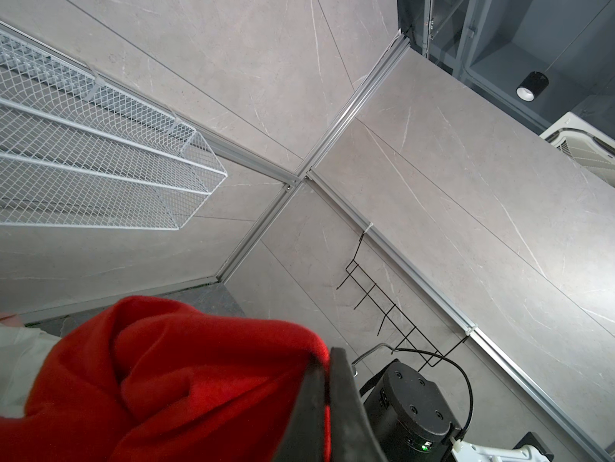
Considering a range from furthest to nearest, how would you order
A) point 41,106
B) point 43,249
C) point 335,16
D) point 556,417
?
point 556,417 > point 335,16 > point 43,249 > point 41,106

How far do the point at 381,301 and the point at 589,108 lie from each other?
277.5 cm

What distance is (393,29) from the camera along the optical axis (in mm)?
694

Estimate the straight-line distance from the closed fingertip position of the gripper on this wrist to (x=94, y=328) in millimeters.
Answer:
98

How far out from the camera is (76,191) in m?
0.426

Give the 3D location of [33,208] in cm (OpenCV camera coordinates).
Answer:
(-39.0, -3.2, 40.5)

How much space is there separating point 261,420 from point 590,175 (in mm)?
863

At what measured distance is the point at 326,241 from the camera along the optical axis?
2.714 ft

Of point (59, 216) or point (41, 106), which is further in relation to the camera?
point (59, 216)

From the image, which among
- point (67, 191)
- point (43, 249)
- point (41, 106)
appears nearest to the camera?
point (41, 106)

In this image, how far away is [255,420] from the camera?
93mm

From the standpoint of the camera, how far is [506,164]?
63.2 cm

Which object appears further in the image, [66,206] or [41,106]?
[66,206]

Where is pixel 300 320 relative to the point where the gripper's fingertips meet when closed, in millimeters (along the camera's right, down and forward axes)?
(-26, 222, 758)

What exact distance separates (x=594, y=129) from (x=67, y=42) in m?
3.144

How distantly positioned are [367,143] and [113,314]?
2.540 ft

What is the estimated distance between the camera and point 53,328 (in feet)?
1.708

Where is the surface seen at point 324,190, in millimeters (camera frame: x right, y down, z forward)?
(57, -123, 815)

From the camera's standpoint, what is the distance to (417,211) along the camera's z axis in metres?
0.718

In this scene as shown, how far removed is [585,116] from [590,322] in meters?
2.463

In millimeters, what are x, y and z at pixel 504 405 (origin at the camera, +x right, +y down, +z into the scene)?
(494, 406, 620)

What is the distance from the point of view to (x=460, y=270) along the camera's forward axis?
2.197 ft

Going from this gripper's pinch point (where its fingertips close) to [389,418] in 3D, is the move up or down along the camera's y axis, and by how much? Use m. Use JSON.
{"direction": "down", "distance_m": 0.087}

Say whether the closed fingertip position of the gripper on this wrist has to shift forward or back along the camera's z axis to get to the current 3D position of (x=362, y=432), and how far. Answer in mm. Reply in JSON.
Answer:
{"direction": "back", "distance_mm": 31}

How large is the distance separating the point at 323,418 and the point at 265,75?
1.827 feet

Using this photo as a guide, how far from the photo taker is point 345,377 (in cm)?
8.2

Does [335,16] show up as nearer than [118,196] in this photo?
No
